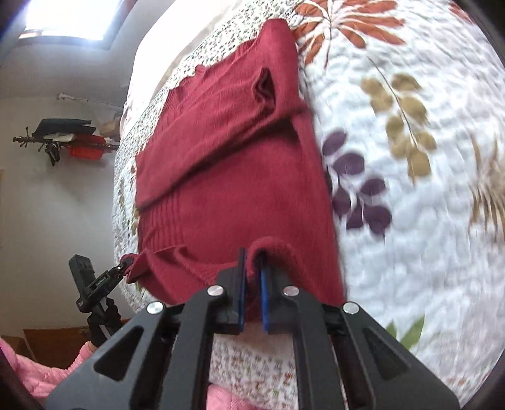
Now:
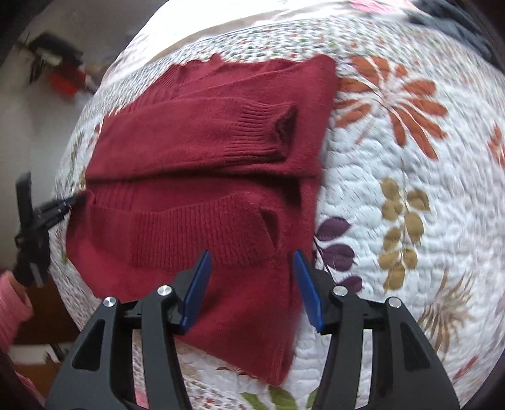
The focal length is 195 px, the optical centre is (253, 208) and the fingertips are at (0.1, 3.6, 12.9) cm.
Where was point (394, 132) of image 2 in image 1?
[351, 41]
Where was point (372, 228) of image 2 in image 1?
[370, 126]
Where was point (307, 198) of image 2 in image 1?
[302, 129]
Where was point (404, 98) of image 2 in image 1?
[347, 12]
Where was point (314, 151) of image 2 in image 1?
[291, 90]
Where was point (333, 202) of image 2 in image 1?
[326, 122]
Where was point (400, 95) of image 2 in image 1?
[342, 12]
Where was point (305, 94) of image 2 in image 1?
[269, 55]
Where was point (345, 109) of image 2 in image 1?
[307, 49]
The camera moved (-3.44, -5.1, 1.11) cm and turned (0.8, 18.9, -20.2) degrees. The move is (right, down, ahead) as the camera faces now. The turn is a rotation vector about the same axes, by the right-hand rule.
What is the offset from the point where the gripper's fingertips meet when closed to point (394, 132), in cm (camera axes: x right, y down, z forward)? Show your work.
Match in image 1: (351, 41)
Lens distortion: too large to triangulate
Estimated depth ≈ 14.0 cm
Right of the camera ≈ 13.5 cm
Down from the camera ≈ -7.2 cm
Offset = (right, down, depth) - fingertips = (13.5, -7.2, 14.0) - (0.1, 3.6, 12.9) = (13.4, -10.8, 1.1) cm
Is that point where the fingertips would close? no
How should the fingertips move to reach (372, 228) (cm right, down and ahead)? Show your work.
Match in image 1: (370, 126)
Lens distortion: too large to triangulate
Estimated depth ≈ 13.8 cm
Right of the camera ≈ 9.8 cm
Down from the camera ≈ 1.7 cm
Offset = (right, down, depth) - fingertips = (9.8, 1.7, 13.8) - (0.1, 3.6, 12.9) = (9.7, -1.9, 0.9) cm
Is that point where the fingertips would close? no
